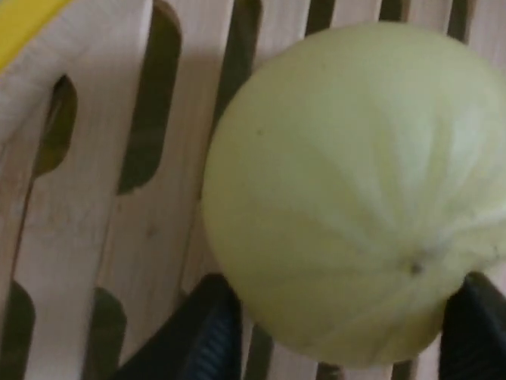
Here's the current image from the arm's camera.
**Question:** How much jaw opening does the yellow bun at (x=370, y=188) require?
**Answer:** 2.1in wide.

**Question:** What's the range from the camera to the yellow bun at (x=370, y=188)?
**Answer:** That's 3.9in.

